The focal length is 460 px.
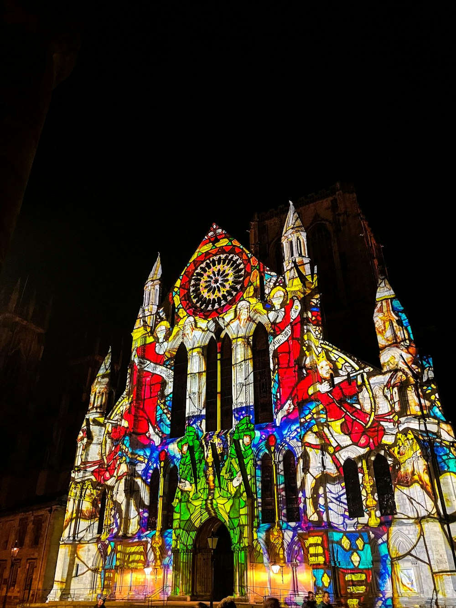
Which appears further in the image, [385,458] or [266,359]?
[266,359]

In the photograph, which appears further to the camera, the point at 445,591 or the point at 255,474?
the point at 255,474

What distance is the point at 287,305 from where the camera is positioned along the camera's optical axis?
891 inches

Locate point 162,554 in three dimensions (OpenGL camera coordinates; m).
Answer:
(-2.83, -10.83, -19.86)

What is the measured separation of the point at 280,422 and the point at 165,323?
9552 millimetres

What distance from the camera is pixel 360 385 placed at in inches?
758

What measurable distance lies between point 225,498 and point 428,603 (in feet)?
26.7

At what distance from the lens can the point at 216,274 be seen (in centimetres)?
2641

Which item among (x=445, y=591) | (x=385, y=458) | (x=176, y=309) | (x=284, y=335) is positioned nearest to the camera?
(x=445, y=591)

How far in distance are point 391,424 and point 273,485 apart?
5.47 m

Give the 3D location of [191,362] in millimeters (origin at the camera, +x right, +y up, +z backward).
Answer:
(-1938, -3106, -24281)

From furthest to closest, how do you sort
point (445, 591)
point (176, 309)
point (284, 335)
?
1. point (176, 309)
2. point (284, 335)
3. point (445, 591)

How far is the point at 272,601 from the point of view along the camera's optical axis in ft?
18.0

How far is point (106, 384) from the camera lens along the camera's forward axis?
26.6 meters

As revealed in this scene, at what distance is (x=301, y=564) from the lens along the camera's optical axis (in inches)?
666

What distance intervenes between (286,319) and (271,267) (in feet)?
52.7

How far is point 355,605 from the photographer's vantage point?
51.2ft

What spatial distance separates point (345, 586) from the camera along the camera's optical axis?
16078mm

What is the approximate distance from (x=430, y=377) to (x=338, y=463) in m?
5.17

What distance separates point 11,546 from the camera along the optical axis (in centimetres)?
2944

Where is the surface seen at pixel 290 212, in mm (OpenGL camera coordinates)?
(3634, 5351, -26844)

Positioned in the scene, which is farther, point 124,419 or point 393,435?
point 124,419

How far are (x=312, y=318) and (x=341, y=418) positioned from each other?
5.09 m
